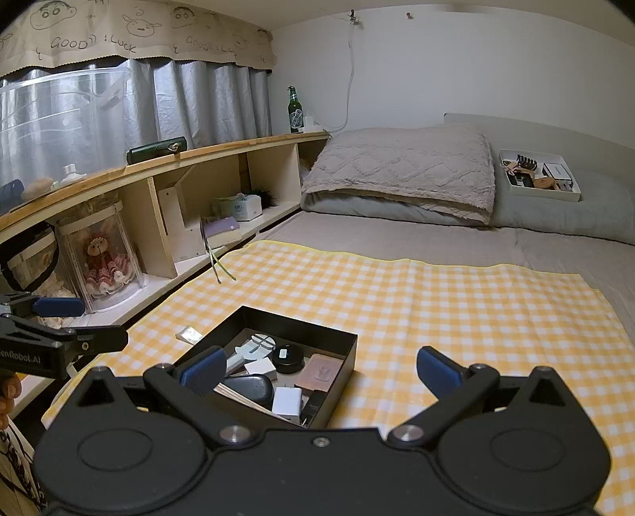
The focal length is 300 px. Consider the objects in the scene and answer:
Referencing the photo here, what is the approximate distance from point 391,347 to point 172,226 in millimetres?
619

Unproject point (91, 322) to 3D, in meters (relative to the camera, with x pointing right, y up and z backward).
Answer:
(-0.509, -0.106, -0.491)

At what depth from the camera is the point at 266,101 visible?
1.361 metres

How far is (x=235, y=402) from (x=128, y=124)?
3.043 feet

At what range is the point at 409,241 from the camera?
0.881m

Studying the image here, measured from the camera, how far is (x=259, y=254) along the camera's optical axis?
2.666ft

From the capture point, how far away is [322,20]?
1083 mm

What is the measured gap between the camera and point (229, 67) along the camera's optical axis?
41.13 inches

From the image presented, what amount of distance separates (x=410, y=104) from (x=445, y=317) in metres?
1.088

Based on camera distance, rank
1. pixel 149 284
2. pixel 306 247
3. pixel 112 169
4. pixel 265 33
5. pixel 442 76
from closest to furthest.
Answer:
pixel 112 169, pixel 149 284, pixel 306 247, pixel 442 76, pixel 265 33

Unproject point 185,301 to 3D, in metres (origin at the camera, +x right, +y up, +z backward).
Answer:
(-0.307, -0.059, -0.600)

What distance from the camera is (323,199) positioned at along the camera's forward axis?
113.0cm

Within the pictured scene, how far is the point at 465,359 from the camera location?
42.3 centimetres

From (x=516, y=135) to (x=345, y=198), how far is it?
33.74 inches

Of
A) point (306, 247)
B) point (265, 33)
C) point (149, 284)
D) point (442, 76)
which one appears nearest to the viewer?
point (149, 284)

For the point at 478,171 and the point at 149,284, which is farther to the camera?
the point at 478,171

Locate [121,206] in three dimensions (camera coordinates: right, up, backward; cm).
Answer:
(-47.4, 15.7, -55.8)

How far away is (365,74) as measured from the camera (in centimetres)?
116.7

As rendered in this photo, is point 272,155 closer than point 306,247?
No

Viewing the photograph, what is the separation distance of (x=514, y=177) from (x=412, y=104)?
57.8cm

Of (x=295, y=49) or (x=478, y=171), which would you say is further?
(x=295, y=49)

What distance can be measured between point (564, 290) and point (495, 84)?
1.007m

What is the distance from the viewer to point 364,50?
110.3 centimetres
